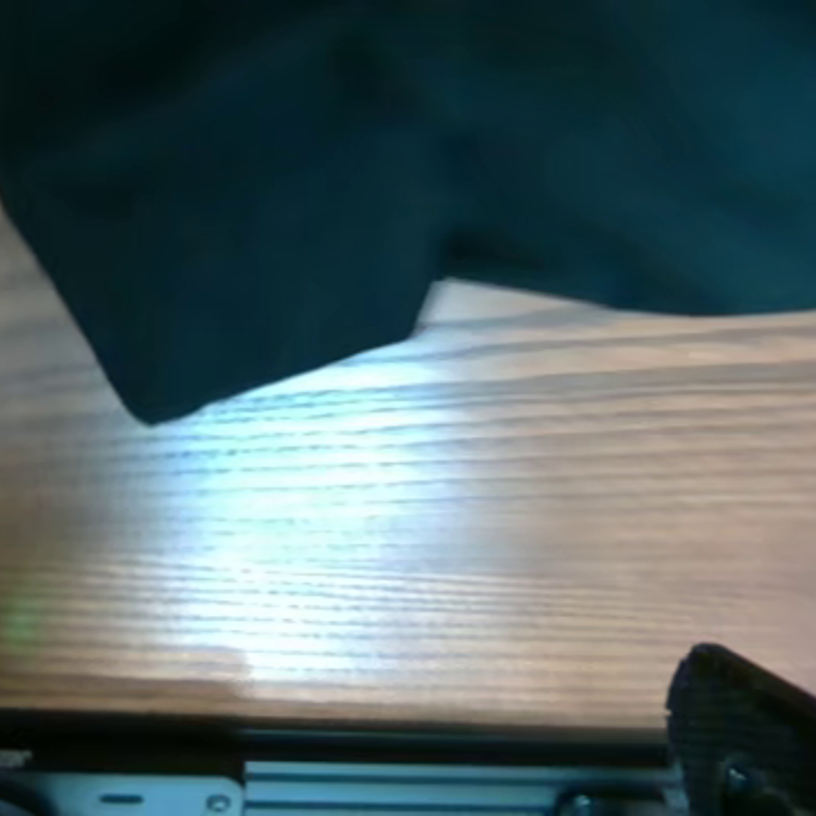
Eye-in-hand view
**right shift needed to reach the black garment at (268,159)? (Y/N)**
N

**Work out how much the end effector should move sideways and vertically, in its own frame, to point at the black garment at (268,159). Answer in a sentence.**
The in-plane displacement from the gripper axis to the black garment at (268,159) amounts to 1.3 centimetres to the left and 5.0 centimetres up.

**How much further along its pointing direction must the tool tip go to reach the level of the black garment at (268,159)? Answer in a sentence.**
The gripper's remaining advance to be level with the black garment at (268,159) is 10.1 centimetres.

